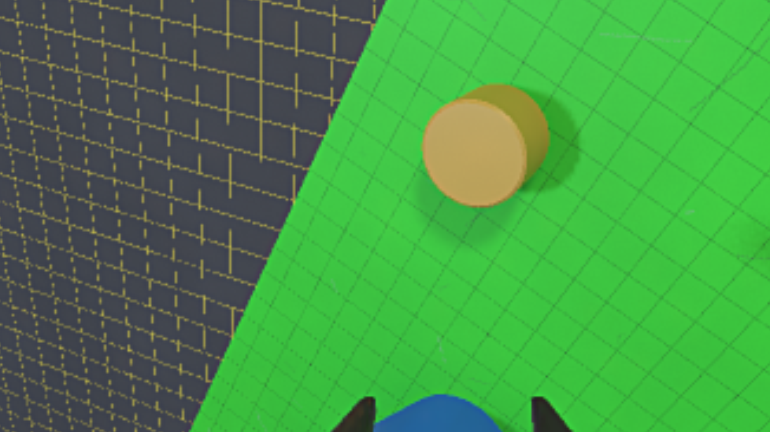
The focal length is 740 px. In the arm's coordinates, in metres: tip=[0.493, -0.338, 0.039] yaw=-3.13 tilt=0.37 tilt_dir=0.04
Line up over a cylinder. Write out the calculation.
Cylinder: at (485, 145)
Spot straight below the gripper: (602, 185)
Error right in the picture ≈ -0.030 m
Error up in the picture ≈ 0.016 m
Picture right, in the arm's axes = (cos(yaw), sin(yaw)) = (cos(-3.13), sin(-3.13)) = (-1.000, -0.012)
Picture up, in the arm's axes = (-sin(yaw), cos(yaw)) = (0.012, -1.000)
Move = error right * picture right + error up * picture up = -0.030 * (-1.000, -0.012) + 0.016 * (0.012, -1.000) = (0.030, -0.016) m
Target = tip + move = (0.493, -0.338) + (0.030, -0.016) = (0.523, -0.354) m
Distance to move = sqrt(0.030^2 + (-0.016)^2) = 0.034 m
Lined up already (within 0.02 m)? 0.034 >= 0.02, so no
